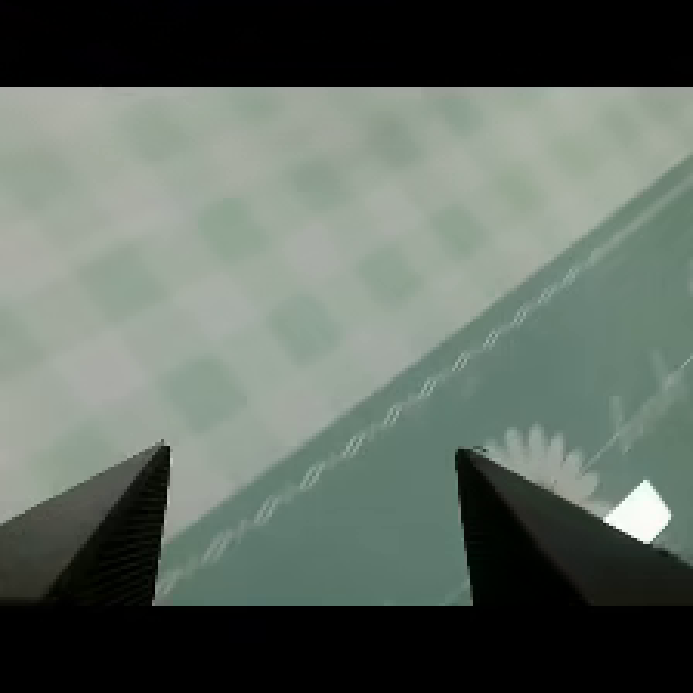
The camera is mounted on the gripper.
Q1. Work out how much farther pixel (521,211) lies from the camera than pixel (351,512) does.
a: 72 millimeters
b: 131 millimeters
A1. b

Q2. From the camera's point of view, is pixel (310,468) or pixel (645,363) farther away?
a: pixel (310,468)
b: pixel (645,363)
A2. b

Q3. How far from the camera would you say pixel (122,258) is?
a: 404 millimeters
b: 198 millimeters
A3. a

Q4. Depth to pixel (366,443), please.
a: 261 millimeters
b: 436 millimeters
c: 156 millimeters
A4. b

